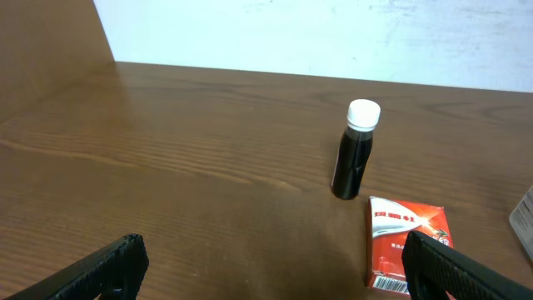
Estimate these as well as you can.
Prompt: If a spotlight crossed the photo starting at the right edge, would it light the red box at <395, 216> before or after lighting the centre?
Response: Before.

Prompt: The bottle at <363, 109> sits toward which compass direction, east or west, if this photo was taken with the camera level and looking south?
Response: West.

